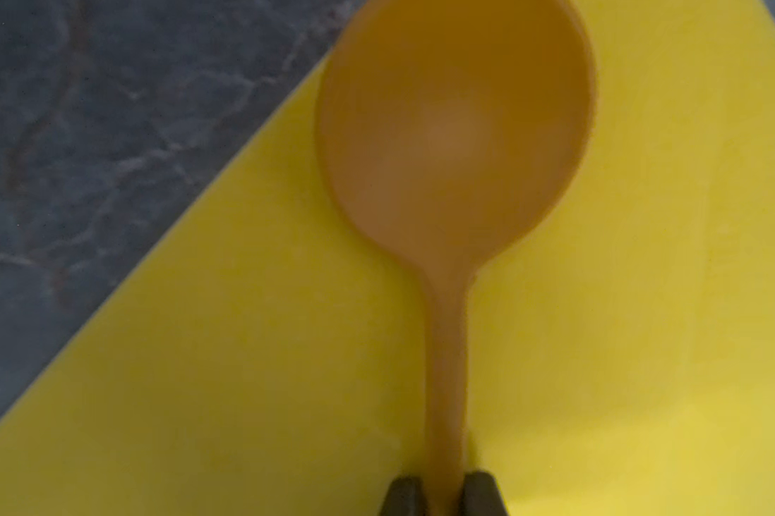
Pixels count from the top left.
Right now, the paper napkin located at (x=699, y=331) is 0.066 m from the gripper tips.
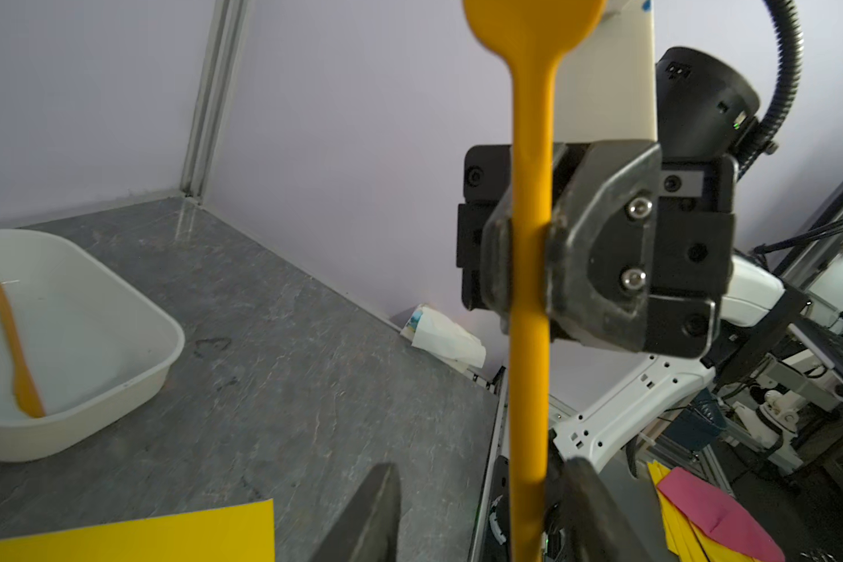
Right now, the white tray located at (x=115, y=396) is 0.425 m from the gripper tips.
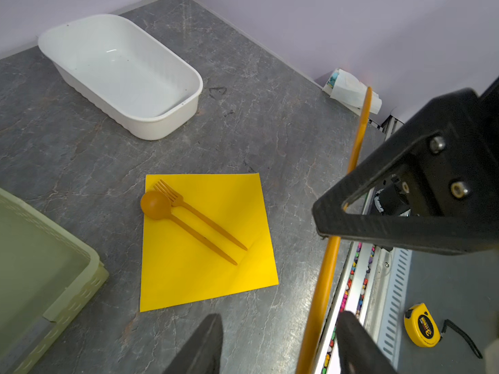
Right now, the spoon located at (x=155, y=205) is 0.322 m from the gripper tips.
